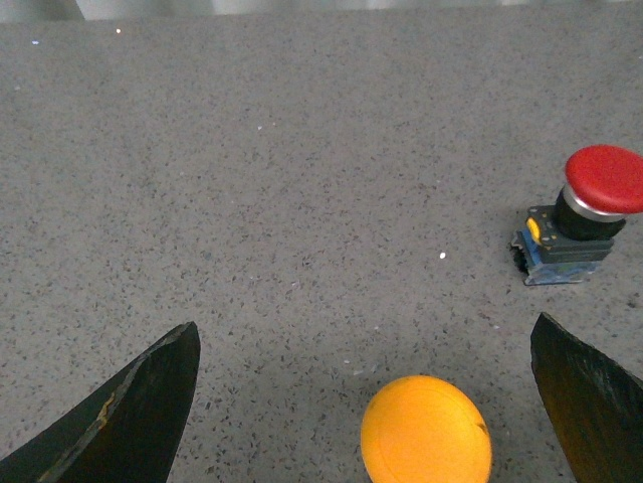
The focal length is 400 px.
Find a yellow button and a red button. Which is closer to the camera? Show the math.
Yellow button: at (425, 435), depth ~ 11.6 cm
Red button: at (604, 173), depth ~ 17.3 cm
Comparison: 11.6 < 17.3
Closer to the camera: yellow button
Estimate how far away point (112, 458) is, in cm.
6.6
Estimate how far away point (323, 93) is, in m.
0.341
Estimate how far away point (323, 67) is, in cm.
36.4
